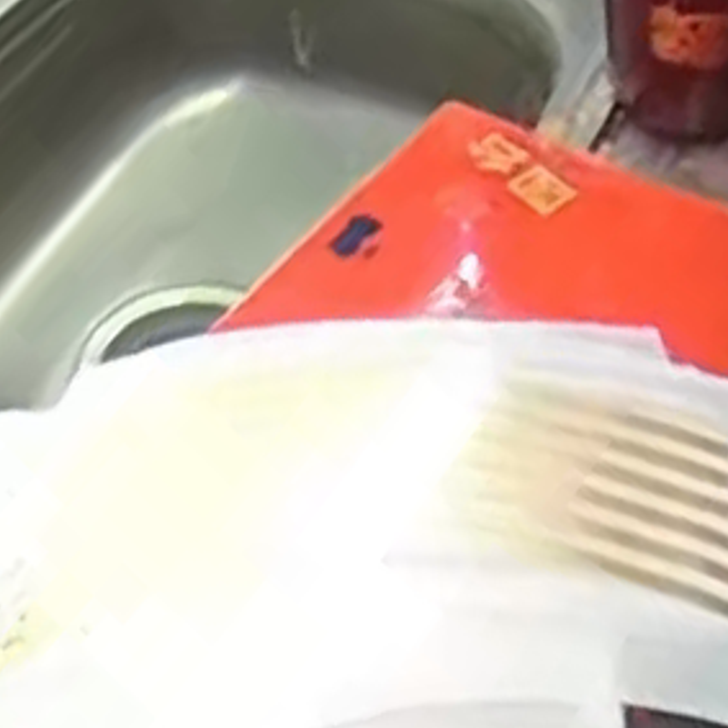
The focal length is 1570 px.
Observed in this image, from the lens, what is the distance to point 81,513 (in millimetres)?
542

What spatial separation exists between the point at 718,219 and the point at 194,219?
0.979 ft

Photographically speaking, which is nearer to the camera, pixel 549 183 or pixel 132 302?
pixel 549 183

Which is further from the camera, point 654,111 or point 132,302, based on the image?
point 132,302

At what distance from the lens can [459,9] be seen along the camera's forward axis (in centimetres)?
79.1

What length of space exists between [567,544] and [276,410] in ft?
0.366

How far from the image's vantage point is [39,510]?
547mm

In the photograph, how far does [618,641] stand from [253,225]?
382 millimetres

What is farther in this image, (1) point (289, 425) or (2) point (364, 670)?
(1) point (289, 425)

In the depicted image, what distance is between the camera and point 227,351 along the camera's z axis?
0.583 m

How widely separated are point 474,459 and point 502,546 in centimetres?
3.7

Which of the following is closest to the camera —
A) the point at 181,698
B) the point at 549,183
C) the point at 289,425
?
the point at 181,698

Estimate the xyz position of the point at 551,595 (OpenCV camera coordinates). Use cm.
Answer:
(6.1, 7.4, 51.9)

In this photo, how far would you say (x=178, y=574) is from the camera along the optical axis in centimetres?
52.4

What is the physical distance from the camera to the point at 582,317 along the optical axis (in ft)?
2.015

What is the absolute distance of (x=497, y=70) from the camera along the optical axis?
805 millimetres

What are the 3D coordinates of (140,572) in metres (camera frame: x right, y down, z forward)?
(-0.073, 0.068, 0.526)

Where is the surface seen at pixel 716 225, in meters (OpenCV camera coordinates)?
(0.139, -0.055, 0.617)

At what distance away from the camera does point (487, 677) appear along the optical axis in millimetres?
502

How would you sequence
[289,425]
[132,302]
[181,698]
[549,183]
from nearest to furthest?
[181,698]
[289,425]
[549,183]
[132,302]

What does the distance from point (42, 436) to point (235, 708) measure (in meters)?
0.132

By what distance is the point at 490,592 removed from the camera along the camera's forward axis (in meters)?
0.522

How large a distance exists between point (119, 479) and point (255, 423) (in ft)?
0.167
